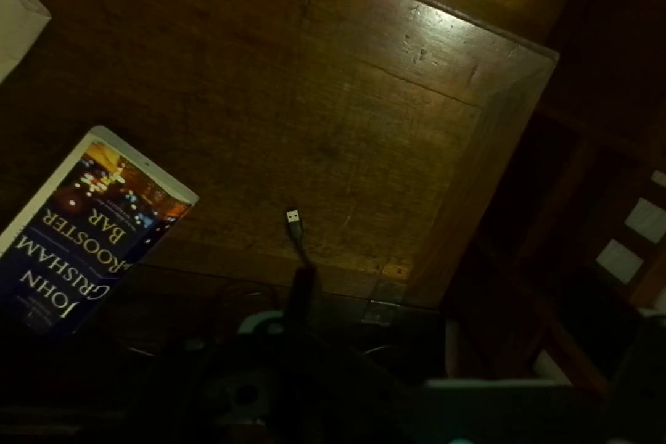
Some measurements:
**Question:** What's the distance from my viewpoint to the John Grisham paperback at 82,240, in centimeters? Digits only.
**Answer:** 41.2

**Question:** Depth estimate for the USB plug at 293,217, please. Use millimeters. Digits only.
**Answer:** 488

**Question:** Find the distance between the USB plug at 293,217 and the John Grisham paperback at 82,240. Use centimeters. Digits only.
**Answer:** 19.8

